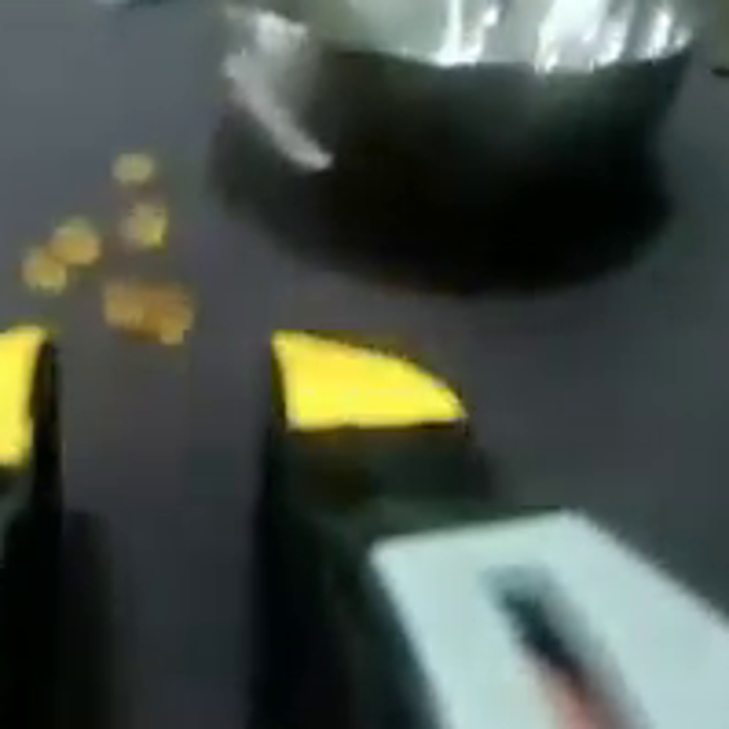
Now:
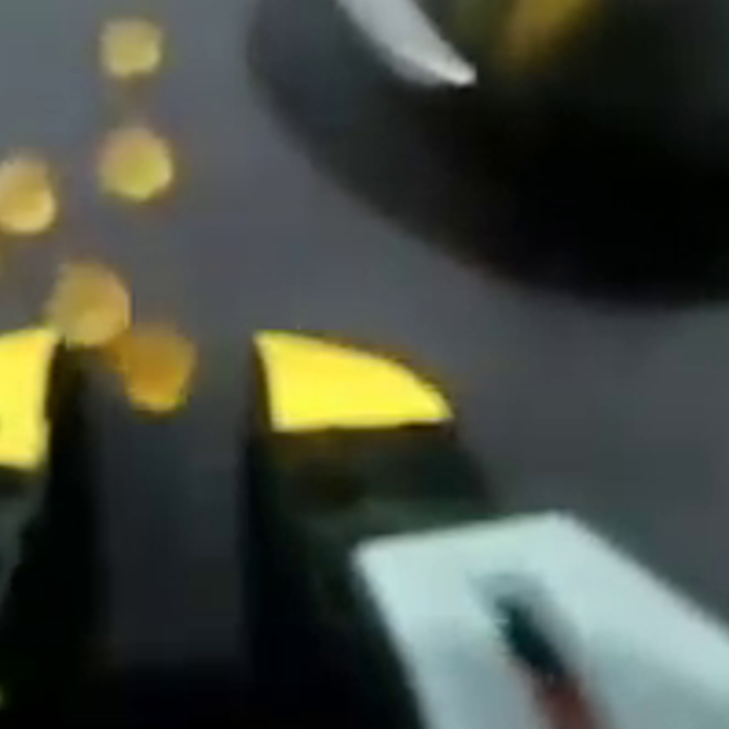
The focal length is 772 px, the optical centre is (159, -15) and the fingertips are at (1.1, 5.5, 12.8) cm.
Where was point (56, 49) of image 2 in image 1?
[80, 165]
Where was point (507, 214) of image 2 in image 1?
[391, 236]
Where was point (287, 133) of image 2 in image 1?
[236, 212]
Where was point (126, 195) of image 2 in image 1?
[140, 245]
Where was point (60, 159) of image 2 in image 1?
[99, 222]
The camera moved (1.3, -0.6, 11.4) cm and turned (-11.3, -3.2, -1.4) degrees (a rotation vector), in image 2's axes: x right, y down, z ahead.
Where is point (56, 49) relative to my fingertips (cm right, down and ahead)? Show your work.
In image 1: (80, 165)
Lens distortion: small
Without the rotation = (80, 165) rotated by (11.3, 3.2, 1.4) degrees = (123, 8)
Shift in x = 123 - 56 = 67 px
Pixels from centre = 123 - 159 = -36 px
Depth = (focal length × move right - pixels from centre × move ahead) / shift = (772 × 1.3 - (-36) × 11.4) / 67 = (1003.6 - (-410.4)) / 67 = 1414 / 67 = 21.1 cm
Right of the camera = (x - centre x) × depth / focal length = (56 - 159) × 21.1 / 772 = -2.8 cm
Down from the camera = (y - centre y) × depth / focal length = (49 - (-15)) × 21.1 / 772 = 1.7 cm
From the fingertips = (right, down, depth) - fingertips = (-2.8, 1.7, 21.1) - (1.1, 5.5, 12.8) = (-3.9, -3.8, 8.3) cm
Between the fingers? no
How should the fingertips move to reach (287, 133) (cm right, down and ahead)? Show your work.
In image 1: (236, 212)
Lens distortion: too large to triangulate
Estimated depth ≈ 18.2 cm
Right of the camera = (x - centre x) × depth / focal length = (287 - 159) × 18.2 / 772 = 3.0 cm
Down from the camera = (y - centre y) × depth / focal length = (133 - (-15)) × 18.2 / 772 = 3.5 cm
From the fingertips = (right, down, depth) - fingertips = (3.0, 3.5, 18.2) - (1.1, 5.5, 12.8) = (1.9, -2.0, 5.4) cm
Between the fingers? no
